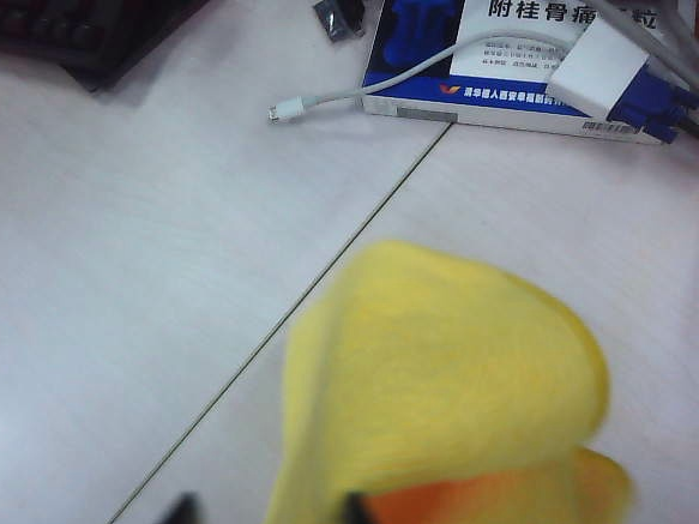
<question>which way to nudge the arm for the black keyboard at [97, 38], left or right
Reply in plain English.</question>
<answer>With the gripper as reference, the black keyboard at [97, 38] sits to the left.</answer>
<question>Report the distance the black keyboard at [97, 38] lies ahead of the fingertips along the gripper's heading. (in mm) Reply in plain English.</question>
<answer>Only counting the approach direction, the black keyboard at [97, 38] is forward of the fingertip plane by 364 millimetres.</answer>
